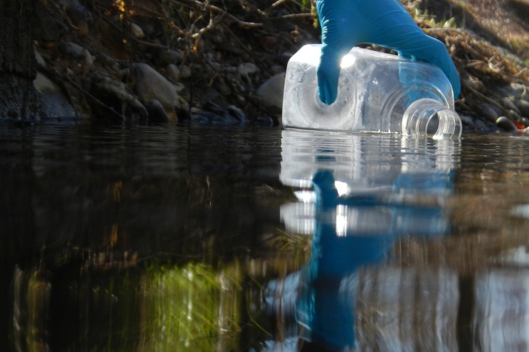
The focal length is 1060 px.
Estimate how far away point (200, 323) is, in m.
0.492
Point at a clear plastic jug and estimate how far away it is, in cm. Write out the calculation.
Position in the image: (371, 95)
Edge pixels: (285, 88), (452, 103)
Apparent size = √((452 - 285)² + (103 - 88)²) = 168 px
True size ≈ 18.0 cm
Depth = focal length · true size / apparent size = 1060 · 18.0 / 168 = 113.6 cm
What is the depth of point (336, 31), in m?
1.120
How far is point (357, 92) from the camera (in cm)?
114.7
